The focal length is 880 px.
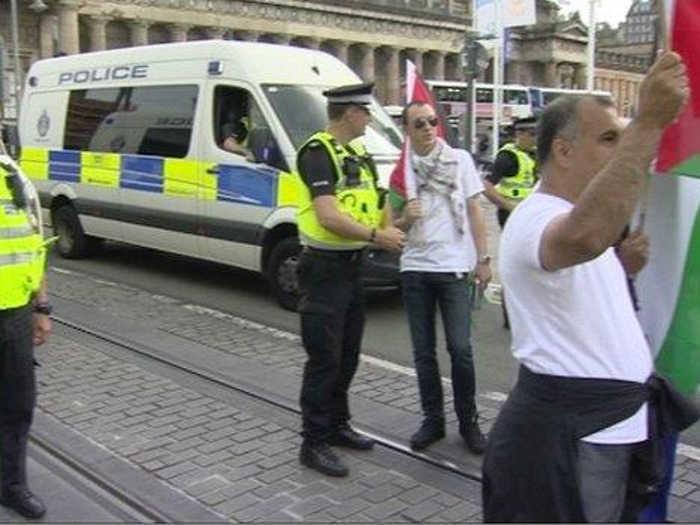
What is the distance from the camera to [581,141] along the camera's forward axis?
2276mm

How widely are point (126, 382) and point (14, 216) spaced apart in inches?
99.3

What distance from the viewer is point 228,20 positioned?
2881 inches

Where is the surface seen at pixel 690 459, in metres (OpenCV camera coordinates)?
(1.84, 1.07, 4.86)

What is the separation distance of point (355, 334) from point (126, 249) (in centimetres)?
878

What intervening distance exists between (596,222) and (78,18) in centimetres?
6786

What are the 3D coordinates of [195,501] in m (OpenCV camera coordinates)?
(-0.75, 1.16, 4.24)

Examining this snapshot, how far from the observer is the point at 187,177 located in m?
9.41

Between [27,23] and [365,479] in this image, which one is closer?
[365,479]

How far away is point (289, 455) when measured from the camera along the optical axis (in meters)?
4.85

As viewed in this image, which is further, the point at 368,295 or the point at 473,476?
the point at 368,295

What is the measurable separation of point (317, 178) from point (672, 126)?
225 centimetres

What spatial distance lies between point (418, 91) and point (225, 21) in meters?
71.4

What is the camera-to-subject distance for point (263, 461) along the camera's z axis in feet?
15.6

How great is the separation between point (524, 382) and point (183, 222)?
759 centimetres

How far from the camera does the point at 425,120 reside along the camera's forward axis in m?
4.96

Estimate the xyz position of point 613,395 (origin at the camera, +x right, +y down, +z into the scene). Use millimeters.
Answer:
(681, 344, 2308)

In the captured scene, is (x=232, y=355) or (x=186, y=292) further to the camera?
(x=186, y=292)

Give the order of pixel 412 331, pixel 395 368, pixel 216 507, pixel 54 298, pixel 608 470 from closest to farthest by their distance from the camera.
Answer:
pixel 608 470, pixel 216 507, pixel 412 331, pixel 395 368, pixel 54 298

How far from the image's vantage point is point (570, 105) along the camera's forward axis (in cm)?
230

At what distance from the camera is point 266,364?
22.2 ft

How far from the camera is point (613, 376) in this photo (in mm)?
2302

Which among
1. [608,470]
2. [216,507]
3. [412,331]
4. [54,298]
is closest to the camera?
[608,470]
